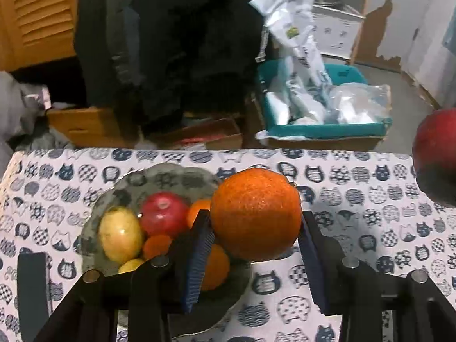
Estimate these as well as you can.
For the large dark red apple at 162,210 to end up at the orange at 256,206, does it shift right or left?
right
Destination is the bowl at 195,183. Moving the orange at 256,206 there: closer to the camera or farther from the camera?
farther
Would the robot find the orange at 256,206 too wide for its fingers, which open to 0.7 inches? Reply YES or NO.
YES
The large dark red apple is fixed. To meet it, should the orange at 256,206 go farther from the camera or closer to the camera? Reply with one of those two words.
farther
